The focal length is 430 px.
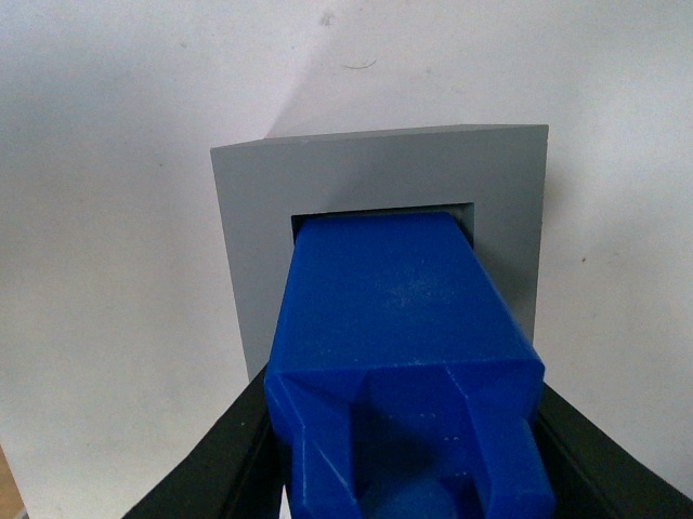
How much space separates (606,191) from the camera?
0.204 meters

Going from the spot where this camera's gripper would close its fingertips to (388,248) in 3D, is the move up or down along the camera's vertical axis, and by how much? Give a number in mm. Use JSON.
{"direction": "up", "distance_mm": 27}

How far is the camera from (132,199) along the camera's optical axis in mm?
196

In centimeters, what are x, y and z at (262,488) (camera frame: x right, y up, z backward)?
(-1.4, -3.7, -7.1)

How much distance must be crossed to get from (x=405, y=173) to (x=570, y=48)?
129mm

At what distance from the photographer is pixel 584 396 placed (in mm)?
238

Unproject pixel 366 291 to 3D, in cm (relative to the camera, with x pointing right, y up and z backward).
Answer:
(0.4, -0.5, -8.6)

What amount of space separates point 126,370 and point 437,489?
0.643 feet

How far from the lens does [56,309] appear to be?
0.682 ft

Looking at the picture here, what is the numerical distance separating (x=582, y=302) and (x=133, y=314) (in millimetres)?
226

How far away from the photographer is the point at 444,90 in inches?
7.39

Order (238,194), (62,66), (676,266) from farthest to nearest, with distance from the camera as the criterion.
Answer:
(676,266)
(62,66)
(238,194)

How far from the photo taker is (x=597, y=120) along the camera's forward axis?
194mm

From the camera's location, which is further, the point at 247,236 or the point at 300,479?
the point at 247,236

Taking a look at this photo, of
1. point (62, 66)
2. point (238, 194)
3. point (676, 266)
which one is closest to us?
point (238, 194)

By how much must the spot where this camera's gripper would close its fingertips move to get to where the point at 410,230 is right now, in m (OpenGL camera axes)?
(0.009, 0.031, -0.013)

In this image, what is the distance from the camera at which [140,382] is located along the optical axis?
220 millimetres

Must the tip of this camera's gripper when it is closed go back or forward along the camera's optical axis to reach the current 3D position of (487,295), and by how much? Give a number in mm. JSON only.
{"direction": "back", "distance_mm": 18}

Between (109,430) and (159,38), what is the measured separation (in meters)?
0.196

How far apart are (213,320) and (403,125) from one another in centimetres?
13.0

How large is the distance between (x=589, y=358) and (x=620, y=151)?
0.108 meters

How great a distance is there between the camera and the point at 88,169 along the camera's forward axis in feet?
0.629

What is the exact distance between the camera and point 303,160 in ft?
0.366

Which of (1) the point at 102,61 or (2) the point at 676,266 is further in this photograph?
(2) the point at 676,266

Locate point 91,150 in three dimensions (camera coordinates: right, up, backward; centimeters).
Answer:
(-11.3, 5.1, -19.0)

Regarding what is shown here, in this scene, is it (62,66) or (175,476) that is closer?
(175,476)

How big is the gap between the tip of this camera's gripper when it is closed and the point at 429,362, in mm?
34
